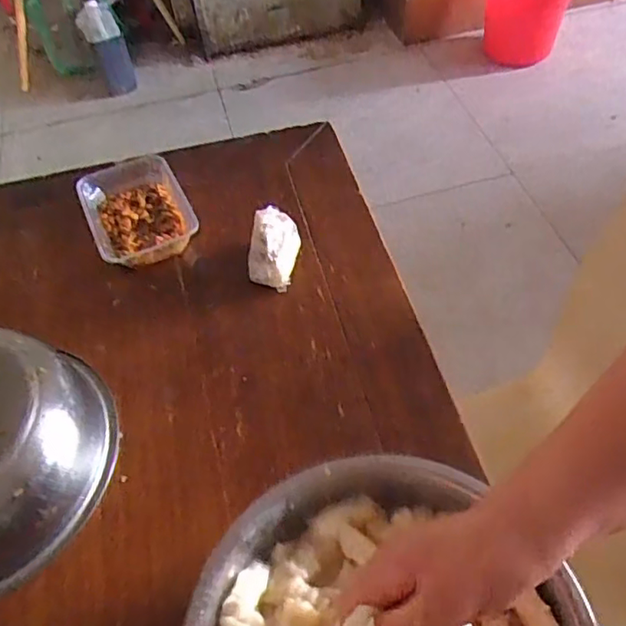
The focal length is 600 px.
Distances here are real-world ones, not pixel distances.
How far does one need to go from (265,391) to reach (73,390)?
0.17 meters

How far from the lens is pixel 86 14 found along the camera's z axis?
186.9 centimetres

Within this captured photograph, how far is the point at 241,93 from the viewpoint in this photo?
2009 millimetres

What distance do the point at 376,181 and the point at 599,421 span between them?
1551mm

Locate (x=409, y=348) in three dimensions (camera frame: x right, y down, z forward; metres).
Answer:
(0.097, 0.036, 0.606)

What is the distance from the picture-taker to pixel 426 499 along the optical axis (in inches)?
18.19

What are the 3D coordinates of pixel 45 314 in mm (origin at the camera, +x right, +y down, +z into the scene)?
(-294, 2, 660)

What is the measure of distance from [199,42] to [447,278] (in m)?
1.23

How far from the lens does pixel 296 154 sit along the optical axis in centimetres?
79.5

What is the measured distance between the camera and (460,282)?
1668 mm

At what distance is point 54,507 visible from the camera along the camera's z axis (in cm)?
49.0

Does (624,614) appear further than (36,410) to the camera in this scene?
Yes

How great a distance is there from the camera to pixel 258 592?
432 mm

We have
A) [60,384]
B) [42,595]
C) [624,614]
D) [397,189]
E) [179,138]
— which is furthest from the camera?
[179,138]

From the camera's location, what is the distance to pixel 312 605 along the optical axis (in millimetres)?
424

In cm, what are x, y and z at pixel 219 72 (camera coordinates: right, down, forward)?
(-33.6, -86.1, 214.8)

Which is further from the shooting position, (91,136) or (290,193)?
(91,136)

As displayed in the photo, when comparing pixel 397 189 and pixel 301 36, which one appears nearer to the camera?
pixel 397 189

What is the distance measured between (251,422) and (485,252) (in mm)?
1270

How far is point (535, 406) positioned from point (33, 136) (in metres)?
1.73

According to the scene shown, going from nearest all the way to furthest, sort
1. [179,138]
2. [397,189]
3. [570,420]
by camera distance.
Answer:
[570,420], [397,189], [179,138]

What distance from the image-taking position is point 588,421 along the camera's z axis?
33.1 cm

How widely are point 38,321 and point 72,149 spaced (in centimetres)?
149.5
